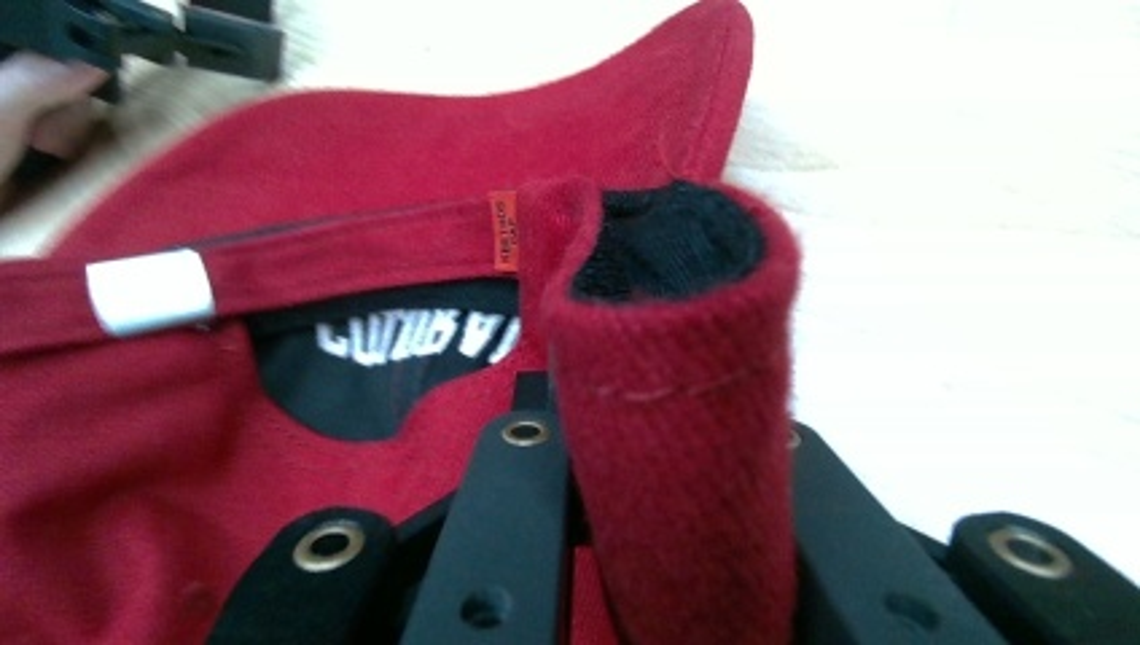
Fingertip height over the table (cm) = 2.9
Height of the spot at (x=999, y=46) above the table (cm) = 0.0
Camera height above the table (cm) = 12.6
